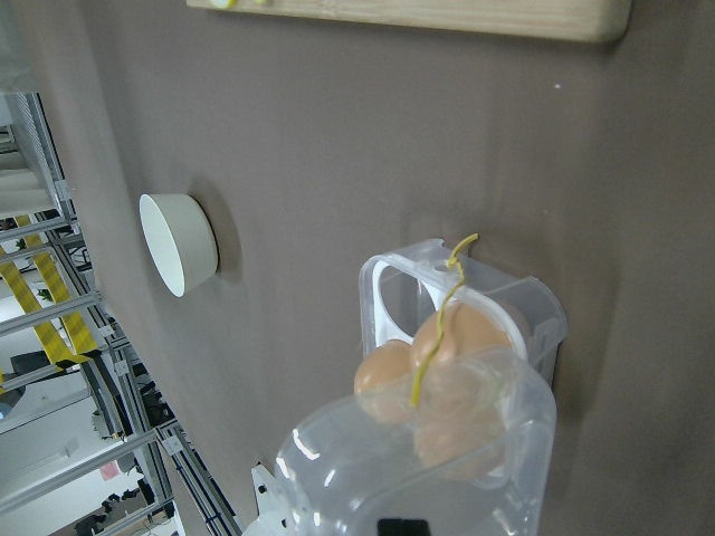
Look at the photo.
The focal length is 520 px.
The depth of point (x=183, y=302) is 77.7 cm.
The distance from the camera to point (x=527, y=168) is 21.5 cm.
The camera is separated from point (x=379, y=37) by 26.0 cm.
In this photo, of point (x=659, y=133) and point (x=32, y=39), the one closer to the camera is point (x=659, y=133).
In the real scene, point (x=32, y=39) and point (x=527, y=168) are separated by 126.3 cm, point to point.
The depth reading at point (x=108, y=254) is 122.1 cm.
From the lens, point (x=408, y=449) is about 16.2 cm away.
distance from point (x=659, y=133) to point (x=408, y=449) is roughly 13.1 cm
